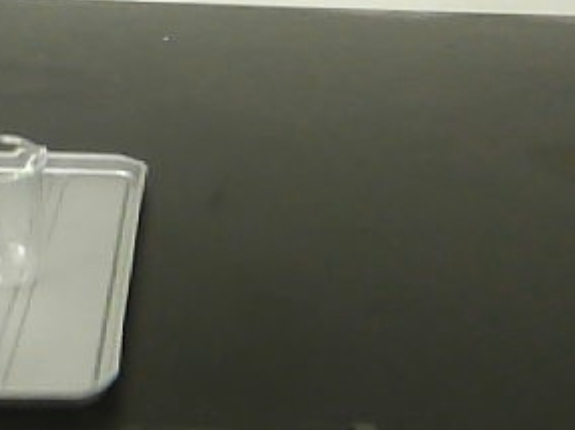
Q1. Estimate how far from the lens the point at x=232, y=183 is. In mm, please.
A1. 603 mm

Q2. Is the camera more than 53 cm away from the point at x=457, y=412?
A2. no

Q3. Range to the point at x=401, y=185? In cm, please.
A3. 61.7 cm

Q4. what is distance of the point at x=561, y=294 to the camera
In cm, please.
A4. 50.2 cm

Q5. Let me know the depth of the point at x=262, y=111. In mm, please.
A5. 730 mm

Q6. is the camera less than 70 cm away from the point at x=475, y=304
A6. yes

